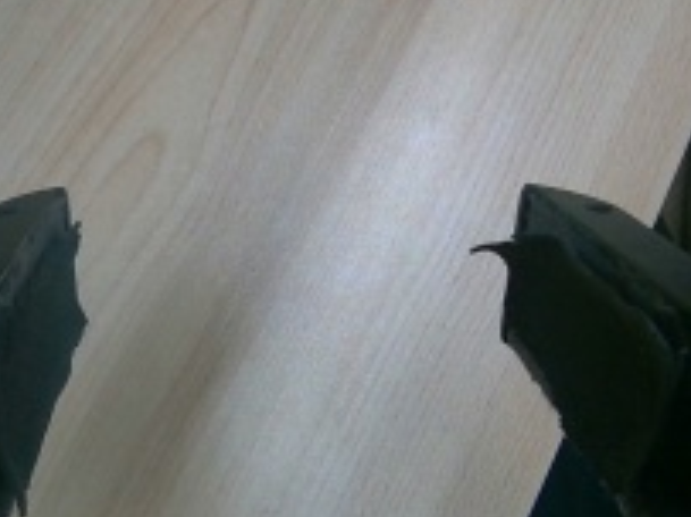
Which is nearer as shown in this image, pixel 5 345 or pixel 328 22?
pixel 5 345

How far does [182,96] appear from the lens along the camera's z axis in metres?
0.172

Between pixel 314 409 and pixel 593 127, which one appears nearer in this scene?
pixel 314 409

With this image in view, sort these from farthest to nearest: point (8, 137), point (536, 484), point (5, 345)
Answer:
point (536, 484) → point (8, 137) → point (5, 345)

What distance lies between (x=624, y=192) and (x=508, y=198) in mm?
36

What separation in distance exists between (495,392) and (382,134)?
72 millimetres

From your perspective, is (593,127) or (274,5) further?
(593,127)

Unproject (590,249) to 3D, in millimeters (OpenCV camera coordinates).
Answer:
(27, -1, 87)

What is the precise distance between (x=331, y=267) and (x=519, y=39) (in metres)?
0.083

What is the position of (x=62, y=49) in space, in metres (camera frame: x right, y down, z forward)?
(-0.065, -0.049, 0.163)

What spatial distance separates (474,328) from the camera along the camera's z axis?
0.195m

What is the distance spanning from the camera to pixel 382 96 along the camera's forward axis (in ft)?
0.626

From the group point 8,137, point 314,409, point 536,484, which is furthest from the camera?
point 536,484

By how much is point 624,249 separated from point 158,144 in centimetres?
11.6

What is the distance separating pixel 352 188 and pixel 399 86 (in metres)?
0.030

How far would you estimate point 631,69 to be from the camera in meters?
0.218

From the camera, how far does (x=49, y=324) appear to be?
3.54 inches

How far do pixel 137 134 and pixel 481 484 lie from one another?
0.398ft

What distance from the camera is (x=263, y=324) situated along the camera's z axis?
17.5cm

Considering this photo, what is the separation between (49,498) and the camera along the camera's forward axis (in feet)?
0.508

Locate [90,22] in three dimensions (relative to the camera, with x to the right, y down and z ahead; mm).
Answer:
(-60, -56, 166)

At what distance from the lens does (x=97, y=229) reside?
0.534 feet

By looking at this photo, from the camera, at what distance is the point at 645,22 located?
22.1 cm
